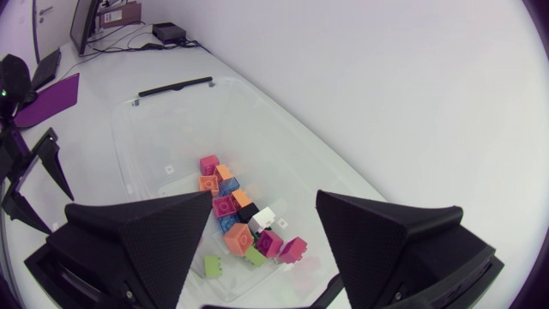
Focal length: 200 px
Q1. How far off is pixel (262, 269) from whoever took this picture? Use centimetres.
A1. 26.3 cm

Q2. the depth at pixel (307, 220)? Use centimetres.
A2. 26.1 cm

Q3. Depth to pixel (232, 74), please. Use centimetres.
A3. 66.2 cm

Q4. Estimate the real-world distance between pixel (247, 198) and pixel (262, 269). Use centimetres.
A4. 12.0 cm

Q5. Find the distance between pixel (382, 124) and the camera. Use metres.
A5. 0.407 m

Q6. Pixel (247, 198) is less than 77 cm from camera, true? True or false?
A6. true

